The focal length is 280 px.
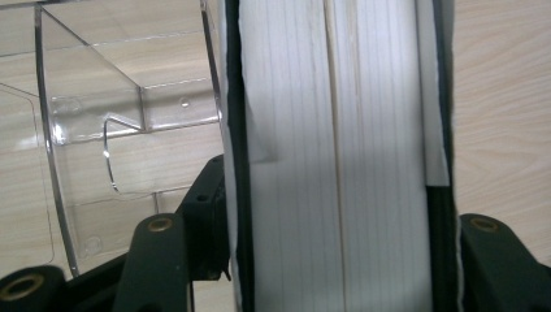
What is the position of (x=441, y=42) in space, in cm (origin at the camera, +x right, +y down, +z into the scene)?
(3.8, -2.6, 6.4)

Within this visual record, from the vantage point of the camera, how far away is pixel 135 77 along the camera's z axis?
0.254 m

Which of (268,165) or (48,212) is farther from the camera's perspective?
(48,212)

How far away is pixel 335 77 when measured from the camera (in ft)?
0.214

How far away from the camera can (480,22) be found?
29.3 cm

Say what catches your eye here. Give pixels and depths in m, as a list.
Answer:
- thick book (338, 156): 0.066 m

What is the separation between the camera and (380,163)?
66 mm

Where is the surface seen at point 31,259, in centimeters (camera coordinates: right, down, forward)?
(-20.5, 8.7, 23.5)

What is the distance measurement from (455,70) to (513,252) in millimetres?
282

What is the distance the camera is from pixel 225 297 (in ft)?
0.828

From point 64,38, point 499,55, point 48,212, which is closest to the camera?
point 64,38

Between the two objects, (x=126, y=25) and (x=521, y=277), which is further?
(x=126, y=25)

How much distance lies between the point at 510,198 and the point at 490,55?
0.149 m

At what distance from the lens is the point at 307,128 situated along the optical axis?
0.065 m

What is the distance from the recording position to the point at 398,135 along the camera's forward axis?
0.216 ft

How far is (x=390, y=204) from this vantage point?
2.60 inches

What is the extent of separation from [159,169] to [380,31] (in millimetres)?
230

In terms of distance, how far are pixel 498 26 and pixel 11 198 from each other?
48.9cm
